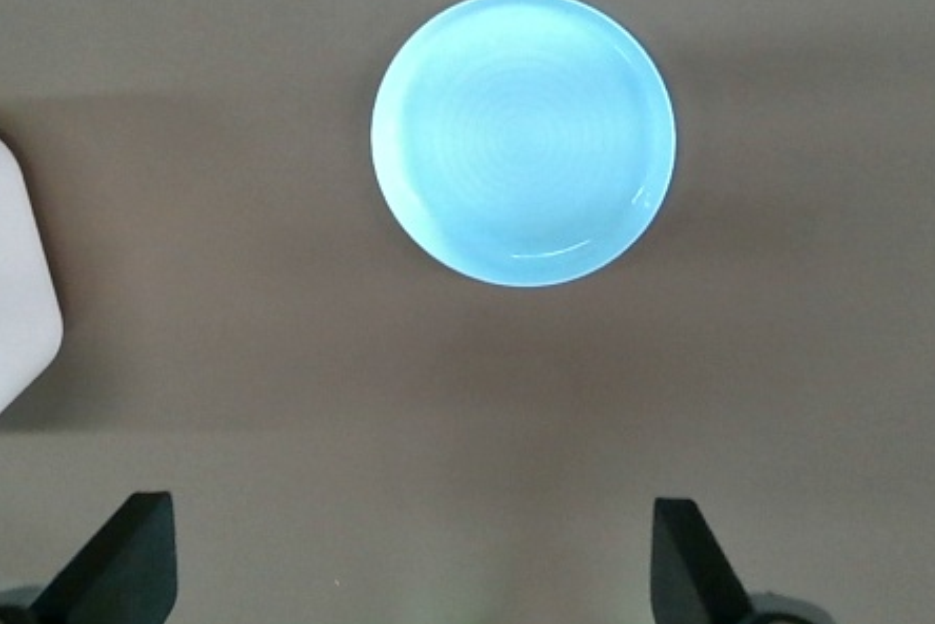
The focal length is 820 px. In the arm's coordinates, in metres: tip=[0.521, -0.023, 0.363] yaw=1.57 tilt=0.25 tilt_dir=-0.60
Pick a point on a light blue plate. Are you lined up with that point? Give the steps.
Light blue plate: pixel (523, 123)
Where the gripper would land: (534, 133)
Error right in the image ≈ -0.007 m
Error up in the image ≈ 0.006 m
Image right, in the arm's axes = (cos(yaw), sin(yaw)) = (cos(1.57), sin(1.57)) = (0.001, 1.000)
Image up, in the arm's axes = (-sin(yaw), cos(yaw)) = (-1.000, 0.001)
Move = error right × image right + error up × image up = -0.007 × (0.001, 1.000) + 0.006 × (-1.000, 0.001) = (-0.006, -0.007) m
New position = tip + move = (0.521, -0.023) + (-0.006, -0.007) = (0.515, -0.030) m
Length of the move = √((-0.006)² + (-0.007)²) = 0.009 m
Lined up (within 0.02 m)? 0.009 < 0.02, so yes
